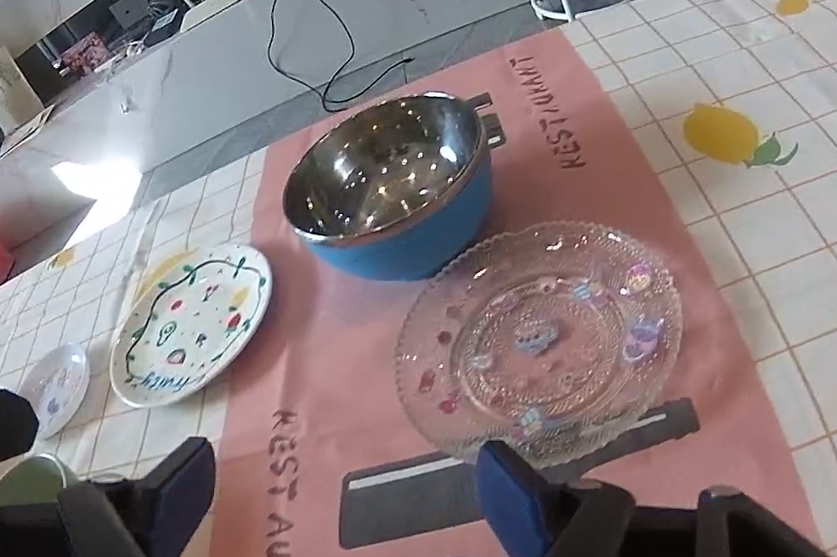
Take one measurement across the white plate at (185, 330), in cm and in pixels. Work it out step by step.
True size ~ 14.4 cm
Opposite edges: (119, 395), (261, 253)
Size in pixels = sqrt((261 - 119)**2 + (395 - 253)**2) = 201 px
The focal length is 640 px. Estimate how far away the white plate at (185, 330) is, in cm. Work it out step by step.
Distance = focal length * true size / size in pixels = 640 * 14.4 / 201 = 45.9 cm
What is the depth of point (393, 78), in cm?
141.1
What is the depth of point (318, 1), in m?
1.389
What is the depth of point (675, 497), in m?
0.226
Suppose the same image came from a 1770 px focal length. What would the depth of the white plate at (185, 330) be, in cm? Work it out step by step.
Distance = focal length * true size / size in pixels = 1770 * 14.4 / 201 = 126.8 cm
